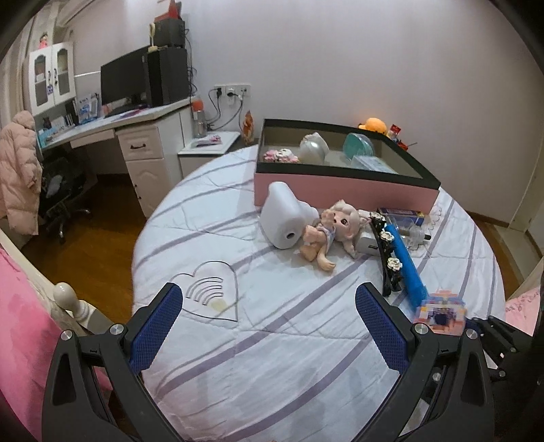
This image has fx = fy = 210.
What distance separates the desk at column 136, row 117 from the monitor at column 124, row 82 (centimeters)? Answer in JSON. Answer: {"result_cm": 59.7}
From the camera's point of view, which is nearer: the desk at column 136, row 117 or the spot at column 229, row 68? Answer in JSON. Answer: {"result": "desk at column 136, row 117"}
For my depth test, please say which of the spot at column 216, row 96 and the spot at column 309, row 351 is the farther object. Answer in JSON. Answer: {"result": "spot at column 216, row 96"}
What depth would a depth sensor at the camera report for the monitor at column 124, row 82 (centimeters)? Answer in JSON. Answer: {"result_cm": 97.7}
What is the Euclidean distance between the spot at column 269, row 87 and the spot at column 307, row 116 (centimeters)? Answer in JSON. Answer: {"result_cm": 32.1}
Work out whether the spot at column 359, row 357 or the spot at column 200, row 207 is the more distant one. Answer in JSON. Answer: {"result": "spot at column 200, row 207"}
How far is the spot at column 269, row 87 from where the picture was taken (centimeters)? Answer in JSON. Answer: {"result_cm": 116.3}
